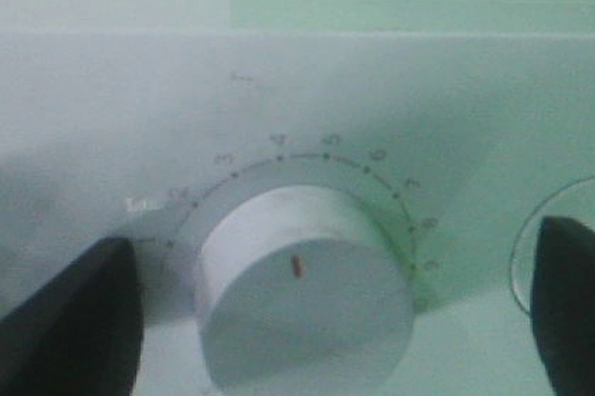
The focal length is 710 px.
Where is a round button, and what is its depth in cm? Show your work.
Location: (304, 301)
Edges: (202, 336), (395, 261)
Size in pixels = sqrt((395 - 202)^2 + (336 - 261)^2) = 207 px
True size ≈ 3.4 cm
Distance from the camera = focal length * true size / size in pixels = 710 * 3.4 / 207 = 11.7 cm
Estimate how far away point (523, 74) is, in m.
0.13
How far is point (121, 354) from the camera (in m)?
0.11
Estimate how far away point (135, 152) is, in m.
0.12
